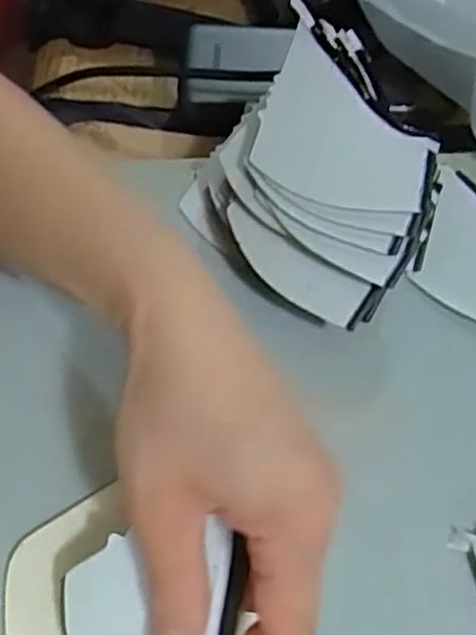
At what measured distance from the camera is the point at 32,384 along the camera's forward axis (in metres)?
0.32

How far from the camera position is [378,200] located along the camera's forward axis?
0.939 ft

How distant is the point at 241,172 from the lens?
0.31 m

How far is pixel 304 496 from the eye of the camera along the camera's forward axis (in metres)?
0.21

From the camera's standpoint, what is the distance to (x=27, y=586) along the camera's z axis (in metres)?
0.27

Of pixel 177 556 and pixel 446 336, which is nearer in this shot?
pixel 177 556

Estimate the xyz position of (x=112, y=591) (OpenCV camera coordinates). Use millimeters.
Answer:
(-44, 96, 250)

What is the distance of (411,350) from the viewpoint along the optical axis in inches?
12.65

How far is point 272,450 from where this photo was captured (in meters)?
0.22

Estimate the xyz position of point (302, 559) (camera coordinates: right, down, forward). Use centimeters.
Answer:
(1.9, 7.3, 21.5)

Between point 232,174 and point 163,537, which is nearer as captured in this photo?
point 163,537

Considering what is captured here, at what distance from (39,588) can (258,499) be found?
113 millimetres

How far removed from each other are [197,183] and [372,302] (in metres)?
0.11

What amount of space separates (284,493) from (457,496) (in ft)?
0.37

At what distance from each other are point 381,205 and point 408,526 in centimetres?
13.0

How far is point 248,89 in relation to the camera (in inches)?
14.32

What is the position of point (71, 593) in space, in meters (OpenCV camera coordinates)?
(-0.060, 0.098, 0.253)

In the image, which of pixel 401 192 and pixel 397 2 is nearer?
pixel 401 192

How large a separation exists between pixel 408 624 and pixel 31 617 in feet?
0.47

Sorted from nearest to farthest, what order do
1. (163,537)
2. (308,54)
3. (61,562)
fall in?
(163,537)
(61,562)
(308,54)

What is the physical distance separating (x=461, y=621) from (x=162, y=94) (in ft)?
1.03

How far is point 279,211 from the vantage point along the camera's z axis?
0.30 m

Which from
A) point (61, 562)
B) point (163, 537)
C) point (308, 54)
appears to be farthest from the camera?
point (308, 54)
